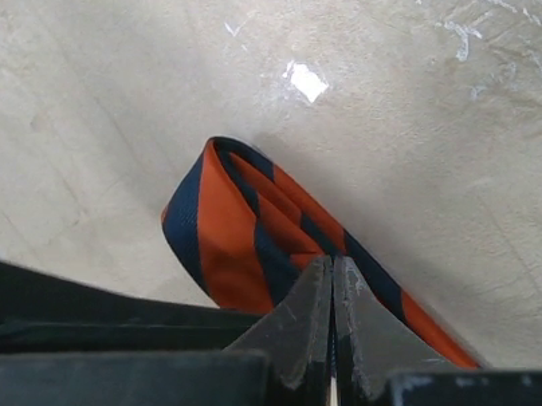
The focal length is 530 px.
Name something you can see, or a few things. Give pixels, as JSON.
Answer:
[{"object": "striped tie", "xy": [234, 229]}]

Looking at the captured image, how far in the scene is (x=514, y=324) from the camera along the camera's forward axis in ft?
0.52

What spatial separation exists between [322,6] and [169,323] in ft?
0.36

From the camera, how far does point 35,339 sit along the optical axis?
125mm

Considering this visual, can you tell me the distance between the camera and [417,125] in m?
0.16

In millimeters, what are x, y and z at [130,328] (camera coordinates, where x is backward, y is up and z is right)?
(-130, -30, -33)

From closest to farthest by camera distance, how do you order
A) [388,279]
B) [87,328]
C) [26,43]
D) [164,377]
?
[164,377]
[87,328]
[388,279]
[26,43]

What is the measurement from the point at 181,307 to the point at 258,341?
0.170 ft

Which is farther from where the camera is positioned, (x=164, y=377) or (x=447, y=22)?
(x=447, y=22)

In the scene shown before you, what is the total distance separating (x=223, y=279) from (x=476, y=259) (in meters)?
0.08

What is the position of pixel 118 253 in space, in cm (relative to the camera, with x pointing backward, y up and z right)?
(-24.4, -2.3, -6.7)

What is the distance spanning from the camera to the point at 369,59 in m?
0.17

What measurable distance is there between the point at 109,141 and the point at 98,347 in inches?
4.69

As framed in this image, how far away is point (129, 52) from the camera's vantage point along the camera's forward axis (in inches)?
8.50

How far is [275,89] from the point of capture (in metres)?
0.18

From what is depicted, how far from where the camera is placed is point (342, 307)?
0.333ft

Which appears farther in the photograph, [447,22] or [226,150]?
[226,150]

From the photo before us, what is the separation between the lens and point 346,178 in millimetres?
178
